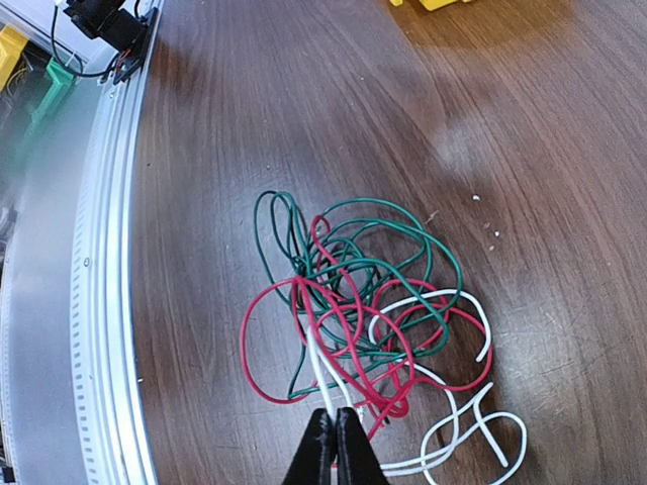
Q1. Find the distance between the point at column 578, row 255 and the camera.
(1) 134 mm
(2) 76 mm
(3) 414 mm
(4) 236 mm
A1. 1

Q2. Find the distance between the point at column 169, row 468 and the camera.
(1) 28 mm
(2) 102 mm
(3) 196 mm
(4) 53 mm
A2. 3

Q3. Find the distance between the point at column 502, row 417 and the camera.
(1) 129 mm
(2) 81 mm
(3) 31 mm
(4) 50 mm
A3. 1

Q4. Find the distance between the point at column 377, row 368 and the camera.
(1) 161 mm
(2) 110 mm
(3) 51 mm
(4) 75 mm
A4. 1

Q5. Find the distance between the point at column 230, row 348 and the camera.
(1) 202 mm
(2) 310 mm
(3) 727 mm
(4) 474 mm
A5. 1

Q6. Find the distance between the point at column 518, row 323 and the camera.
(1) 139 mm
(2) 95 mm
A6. 1

